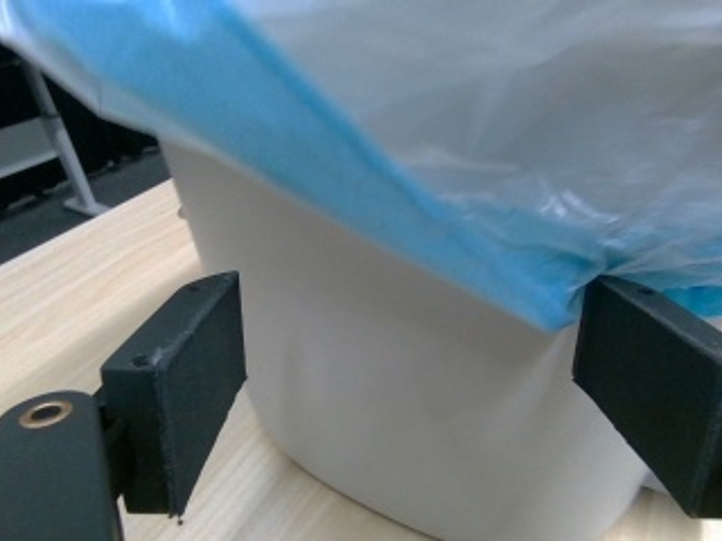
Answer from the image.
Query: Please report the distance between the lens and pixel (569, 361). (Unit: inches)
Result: 4.0in
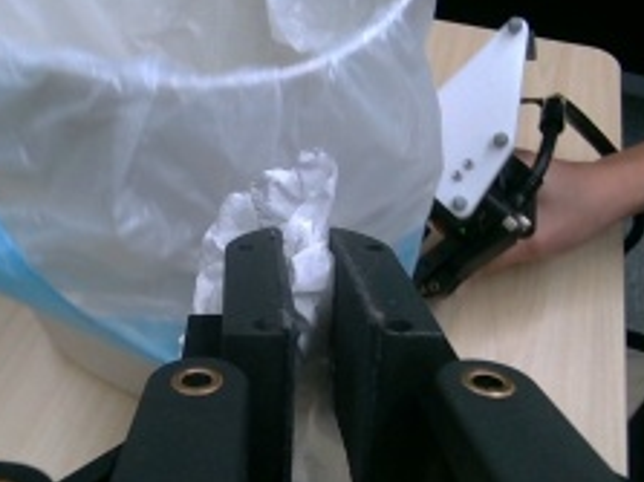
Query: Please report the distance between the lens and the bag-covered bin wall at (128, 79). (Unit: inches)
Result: 6.2in
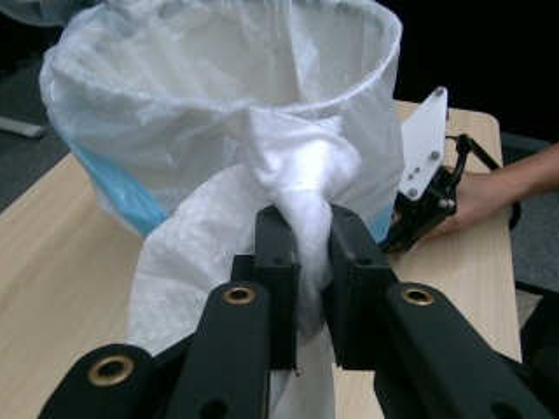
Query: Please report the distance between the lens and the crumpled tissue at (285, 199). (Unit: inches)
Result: 3.9in
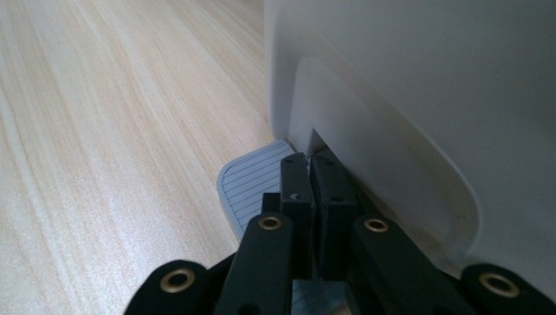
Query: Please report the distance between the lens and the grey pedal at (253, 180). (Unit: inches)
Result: 3.9in
